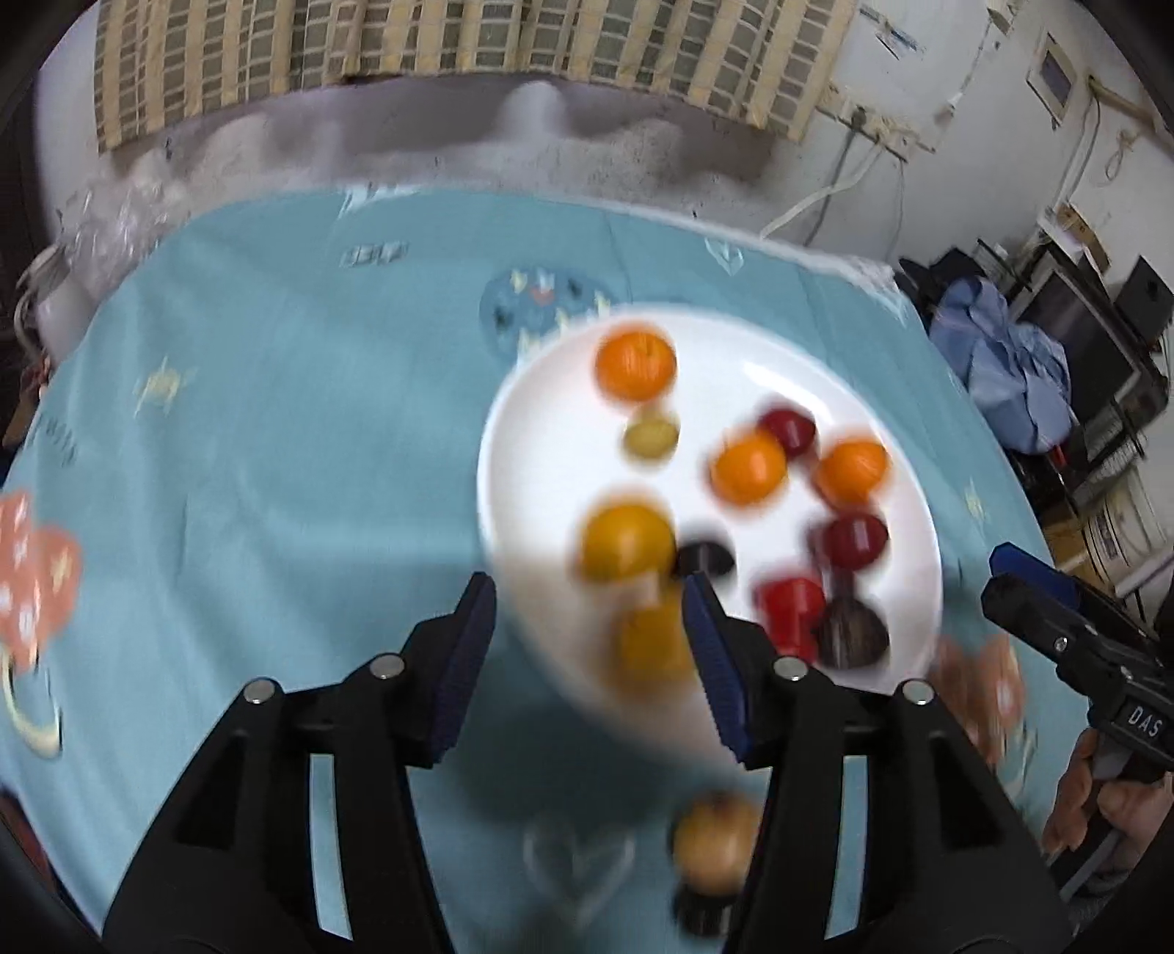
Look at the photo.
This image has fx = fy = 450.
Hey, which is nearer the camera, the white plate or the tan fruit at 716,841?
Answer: the tan fruit
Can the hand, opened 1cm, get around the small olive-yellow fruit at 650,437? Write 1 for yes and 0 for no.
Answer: 0
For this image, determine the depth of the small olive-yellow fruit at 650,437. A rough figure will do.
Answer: 22cm
